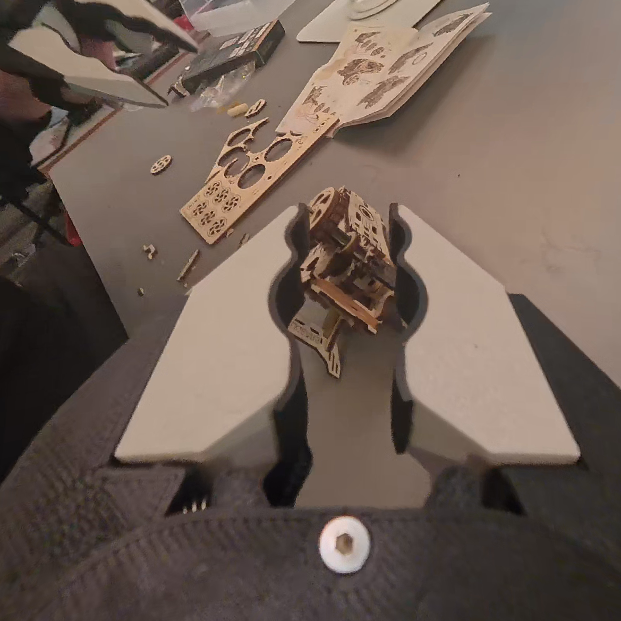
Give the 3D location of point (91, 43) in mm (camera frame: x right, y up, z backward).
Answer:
(-174, 217, -333)

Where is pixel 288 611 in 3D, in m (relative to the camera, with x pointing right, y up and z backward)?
(-0.002, -0.030, -0.050)

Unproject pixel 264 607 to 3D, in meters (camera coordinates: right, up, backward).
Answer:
(-0.004, -0.030, -0.050)

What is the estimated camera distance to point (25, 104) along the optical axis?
1.153 feet

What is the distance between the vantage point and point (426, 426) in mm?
72

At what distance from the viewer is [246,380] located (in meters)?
0.078

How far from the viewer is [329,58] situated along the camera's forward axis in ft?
1.582

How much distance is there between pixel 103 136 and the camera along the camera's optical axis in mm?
763

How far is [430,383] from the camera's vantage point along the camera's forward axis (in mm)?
75

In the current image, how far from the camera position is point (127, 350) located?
85 mm

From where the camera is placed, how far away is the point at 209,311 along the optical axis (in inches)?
3.59

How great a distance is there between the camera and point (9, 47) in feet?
0.933
